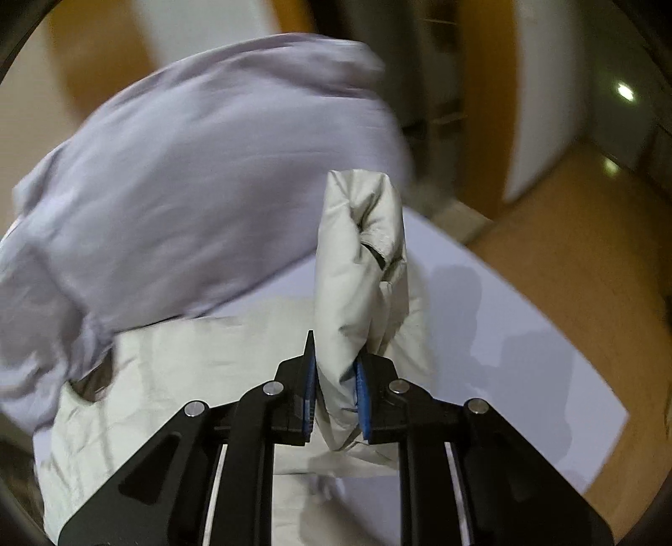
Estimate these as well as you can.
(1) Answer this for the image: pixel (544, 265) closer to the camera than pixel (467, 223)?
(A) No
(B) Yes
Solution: (B) Yes
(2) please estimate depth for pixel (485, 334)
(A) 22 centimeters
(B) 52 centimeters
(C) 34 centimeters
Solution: (A) 22 centimeters
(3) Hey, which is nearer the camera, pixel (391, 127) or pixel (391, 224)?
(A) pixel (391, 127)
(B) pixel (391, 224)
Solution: (B) pixel (391, 224)
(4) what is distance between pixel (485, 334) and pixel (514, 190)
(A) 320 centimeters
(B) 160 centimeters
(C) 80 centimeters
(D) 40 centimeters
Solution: (B) 160 centimeters
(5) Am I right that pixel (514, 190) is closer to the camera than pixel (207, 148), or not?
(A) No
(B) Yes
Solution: (A) No
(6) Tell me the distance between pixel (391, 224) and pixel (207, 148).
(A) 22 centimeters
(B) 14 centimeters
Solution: (A) 22 centimeters
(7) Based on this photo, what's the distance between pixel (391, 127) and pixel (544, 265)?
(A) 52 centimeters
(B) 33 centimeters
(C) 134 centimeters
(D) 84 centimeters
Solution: (C) 134 centimeters
